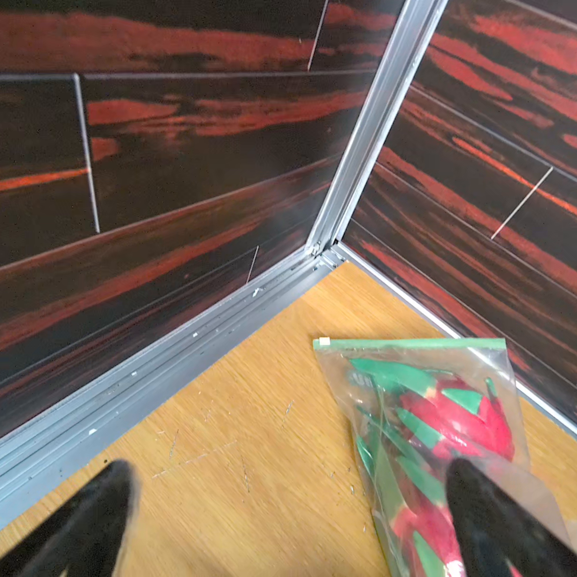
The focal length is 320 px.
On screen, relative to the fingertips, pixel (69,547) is lower.
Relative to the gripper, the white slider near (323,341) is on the right.
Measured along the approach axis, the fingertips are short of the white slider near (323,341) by 12in.
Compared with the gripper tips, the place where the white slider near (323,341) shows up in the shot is higher.
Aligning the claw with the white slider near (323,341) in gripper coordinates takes 2in right and 6in down.
